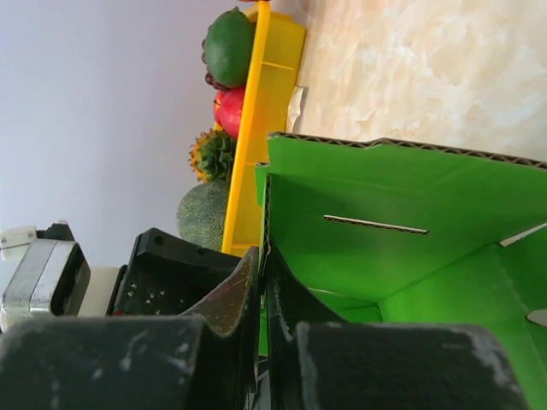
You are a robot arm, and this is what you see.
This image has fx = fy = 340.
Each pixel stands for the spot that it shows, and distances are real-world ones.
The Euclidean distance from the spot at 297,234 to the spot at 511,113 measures 0.11 m.
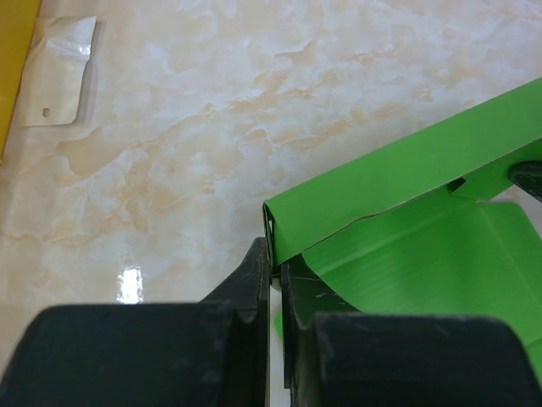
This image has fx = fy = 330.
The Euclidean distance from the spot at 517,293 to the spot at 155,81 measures 0.25 m.
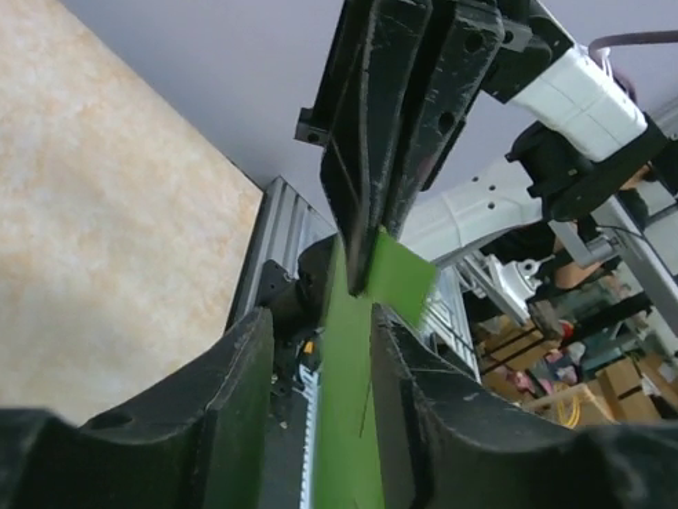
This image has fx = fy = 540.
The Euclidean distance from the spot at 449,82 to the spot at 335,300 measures 0.12 m.
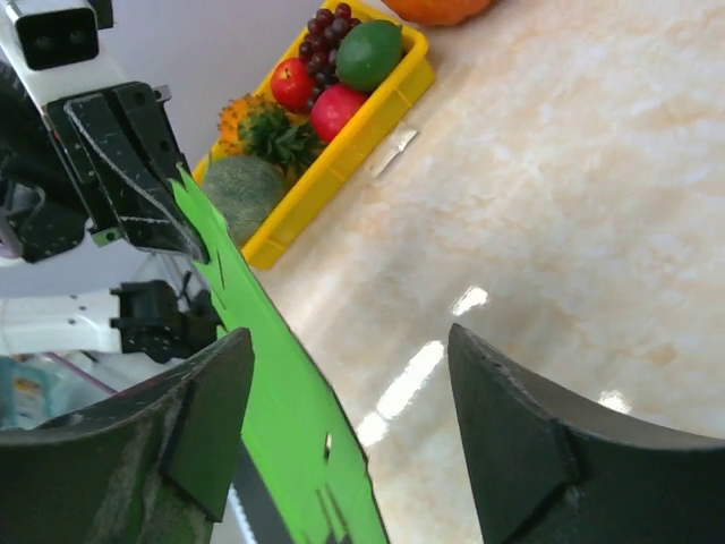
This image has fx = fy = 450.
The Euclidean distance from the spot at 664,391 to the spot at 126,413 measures 0.36 m.
